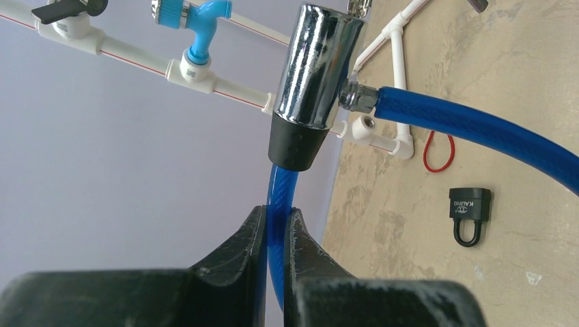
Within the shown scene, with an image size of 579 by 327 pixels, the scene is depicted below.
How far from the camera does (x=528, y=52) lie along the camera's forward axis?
439 mm

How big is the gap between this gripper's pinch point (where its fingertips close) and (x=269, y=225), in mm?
17

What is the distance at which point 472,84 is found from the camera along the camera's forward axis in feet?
1.69

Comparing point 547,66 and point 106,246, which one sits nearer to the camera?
point 547,66

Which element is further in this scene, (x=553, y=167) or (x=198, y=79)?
(x=198, y=79)

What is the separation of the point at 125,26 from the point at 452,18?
729 mm

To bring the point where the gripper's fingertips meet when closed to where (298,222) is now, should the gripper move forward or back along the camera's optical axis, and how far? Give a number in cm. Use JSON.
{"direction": "back", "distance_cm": 3.0}

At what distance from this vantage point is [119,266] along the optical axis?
26.67 inches

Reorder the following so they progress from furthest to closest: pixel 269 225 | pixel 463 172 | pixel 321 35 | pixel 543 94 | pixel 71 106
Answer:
1. pixel 71 106
2. pixel 463 172
3. pixel 543 94
4. pixel 269 225
5. pixel 321 35

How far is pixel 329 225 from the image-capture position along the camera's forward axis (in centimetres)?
81.6

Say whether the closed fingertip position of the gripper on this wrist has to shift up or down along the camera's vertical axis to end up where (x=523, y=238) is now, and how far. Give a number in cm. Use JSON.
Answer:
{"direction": "down", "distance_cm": 7.0}

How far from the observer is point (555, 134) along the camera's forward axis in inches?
14.89

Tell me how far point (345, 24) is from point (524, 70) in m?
0.49

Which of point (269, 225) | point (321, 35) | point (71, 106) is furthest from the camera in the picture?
point (71, 106)

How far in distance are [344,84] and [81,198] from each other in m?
0.75

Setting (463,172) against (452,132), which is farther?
(463,172)

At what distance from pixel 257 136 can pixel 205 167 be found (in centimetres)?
16.0

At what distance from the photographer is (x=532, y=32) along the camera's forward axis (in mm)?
441

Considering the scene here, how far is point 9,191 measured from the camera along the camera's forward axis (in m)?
0.61

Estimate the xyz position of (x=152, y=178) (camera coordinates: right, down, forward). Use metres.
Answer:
(-0.341, 0.029, 0.704)

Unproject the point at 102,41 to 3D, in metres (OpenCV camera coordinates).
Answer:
(-0.247, -0.161, 0.374)

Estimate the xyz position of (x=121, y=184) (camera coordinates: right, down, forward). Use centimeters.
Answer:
(-40.4, 4.3, 68.2)

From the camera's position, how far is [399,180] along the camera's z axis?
61.5 centimetres

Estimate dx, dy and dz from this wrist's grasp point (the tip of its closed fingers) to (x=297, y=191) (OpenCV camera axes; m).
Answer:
(0.017, 0.050, 0.706)

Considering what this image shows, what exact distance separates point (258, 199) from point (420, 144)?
1.409 feet

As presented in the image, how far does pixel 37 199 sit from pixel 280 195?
2.449 ft

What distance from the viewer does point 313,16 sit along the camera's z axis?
0.09 metres
